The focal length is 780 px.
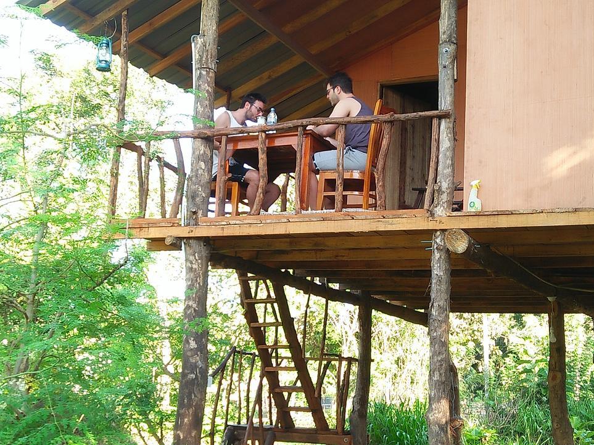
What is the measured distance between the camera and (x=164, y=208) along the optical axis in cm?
692

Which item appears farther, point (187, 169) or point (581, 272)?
point (187, 169)

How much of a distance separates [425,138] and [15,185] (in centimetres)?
556

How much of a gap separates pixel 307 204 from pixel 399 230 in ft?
3.58

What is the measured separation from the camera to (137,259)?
548 cm

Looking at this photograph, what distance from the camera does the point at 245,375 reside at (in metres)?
15.9

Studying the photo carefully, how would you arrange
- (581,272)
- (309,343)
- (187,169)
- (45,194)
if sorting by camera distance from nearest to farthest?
(45,194)
(581,272)
(187,169)
(309,343)

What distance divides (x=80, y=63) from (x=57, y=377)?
34.5 ft

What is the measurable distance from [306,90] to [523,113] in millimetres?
4843

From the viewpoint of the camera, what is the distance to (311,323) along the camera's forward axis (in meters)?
16.5

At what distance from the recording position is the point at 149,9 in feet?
26.0

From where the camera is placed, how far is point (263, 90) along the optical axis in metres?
9.90

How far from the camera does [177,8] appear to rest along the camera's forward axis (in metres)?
8.06

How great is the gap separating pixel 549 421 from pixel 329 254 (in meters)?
7.94

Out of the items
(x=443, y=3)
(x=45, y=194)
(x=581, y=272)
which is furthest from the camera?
(x=581, y=272)

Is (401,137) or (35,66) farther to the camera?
(401,137)

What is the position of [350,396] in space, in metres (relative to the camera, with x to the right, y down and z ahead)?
(1.11, 3.64, 16.35)

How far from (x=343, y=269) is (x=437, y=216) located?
2517 mm

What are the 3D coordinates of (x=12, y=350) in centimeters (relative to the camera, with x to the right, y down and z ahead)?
(-178, 80, 489)

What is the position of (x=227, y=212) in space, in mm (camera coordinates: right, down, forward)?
(-893, -130, 10030)

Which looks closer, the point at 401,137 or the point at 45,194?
the point at 45,194

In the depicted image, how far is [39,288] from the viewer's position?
5072mm

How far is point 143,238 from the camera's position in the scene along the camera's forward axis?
22.1ft
